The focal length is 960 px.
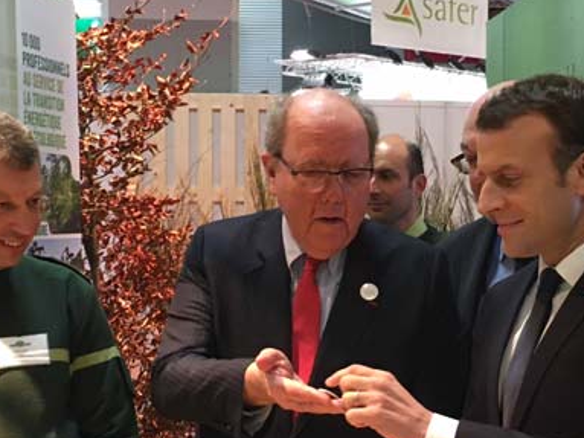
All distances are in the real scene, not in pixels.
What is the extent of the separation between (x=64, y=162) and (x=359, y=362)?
1.24 meters

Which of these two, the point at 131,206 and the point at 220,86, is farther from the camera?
the point at 220,86

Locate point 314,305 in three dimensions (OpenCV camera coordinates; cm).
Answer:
(5, 18, 196)

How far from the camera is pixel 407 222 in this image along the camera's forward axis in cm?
415

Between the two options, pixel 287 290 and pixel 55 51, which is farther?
pixel 55 51

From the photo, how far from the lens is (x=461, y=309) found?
8.03 feet

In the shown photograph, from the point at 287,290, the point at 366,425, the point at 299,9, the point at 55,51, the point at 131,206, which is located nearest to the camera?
the point at 366,425

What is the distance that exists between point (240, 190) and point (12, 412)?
6.05 m

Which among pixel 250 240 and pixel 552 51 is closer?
pixel 250 240

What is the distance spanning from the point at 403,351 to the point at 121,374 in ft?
2.10

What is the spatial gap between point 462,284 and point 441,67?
535 inches

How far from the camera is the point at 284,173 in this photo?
196 cm

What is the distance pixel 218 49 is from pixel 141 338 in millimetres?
5189

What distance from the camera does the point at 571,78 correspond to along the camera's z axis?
5.93 ft

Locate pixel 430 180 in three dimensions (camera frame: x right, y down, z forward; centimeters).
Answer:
(118, -32, 811)

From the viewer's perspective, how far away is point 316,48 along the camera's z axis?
685 inches

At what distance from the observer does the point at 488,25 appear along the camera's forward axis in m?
8.06

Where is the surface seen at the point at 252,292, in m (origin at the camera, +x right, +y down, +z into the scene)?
(-0.08, 0.15, 1.97)

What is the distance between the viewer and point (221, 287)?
6.53 feet

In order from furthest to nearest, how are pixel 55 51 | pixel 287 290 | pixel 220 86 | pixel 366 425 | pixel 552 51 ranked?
1. pixel 220 86
2. pixel 552 51
3. pixel 55 51
4. pixel 287 290
5. pixel 366 425

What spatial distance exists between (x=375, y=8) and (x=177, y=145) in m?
1.96

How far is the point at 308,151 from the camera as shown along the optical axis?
1.92 m

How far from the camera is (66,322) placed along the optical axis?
2037mm
